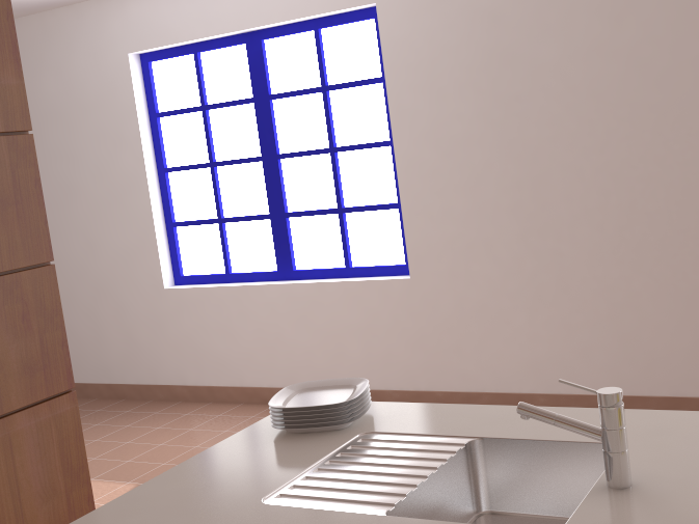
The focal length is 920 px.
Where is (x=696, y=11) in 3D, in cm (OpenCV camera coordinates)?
(150, -108, 386)

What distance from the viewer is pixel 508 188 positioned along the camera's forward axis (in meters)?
4.47

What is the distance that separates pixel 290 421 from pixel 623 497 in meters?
0.86

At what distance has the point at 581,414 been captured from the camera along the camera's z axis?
6.57 ft

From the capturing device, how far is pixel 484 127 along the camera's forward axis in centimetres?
447

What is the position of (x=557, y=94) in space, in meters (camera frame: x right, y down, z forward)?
(0.98, -0.79, 4.25)

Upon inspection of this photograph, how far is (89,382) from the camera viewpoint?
6.24 m

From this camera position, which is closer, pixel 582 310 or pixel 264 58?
pixel 582 310

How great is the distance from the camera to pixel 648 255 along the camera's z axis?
4.16 m

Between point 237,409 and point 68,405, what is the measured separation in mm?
2582

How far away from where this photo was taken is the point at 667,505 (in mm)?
1487

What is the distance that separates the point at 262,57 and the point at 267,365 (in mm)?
1772

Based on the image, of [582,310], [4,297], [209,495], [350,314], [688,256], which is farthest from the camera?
[350,314]

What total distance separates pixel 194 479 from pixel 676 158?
288cm

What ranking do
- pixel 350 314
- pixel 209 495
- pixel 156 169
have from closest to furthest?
pixel 209 495 → pixel 350 314 → pixel 156 169

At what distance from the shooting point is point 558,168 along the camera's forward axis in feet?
14.2

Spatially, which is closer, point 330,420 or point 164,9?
point 330,420

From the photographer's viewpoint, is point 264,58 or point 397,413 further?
point 264,58

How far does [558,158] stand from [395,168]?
0.94 meters

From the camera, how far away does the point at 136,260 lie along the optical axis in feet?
19.1

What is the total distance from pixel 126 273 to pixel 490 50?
2.79m

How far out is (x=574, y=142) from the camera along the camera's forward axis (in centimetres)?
425

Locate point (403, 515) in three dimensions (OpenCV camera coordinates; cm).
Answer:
(10, 47, 170)
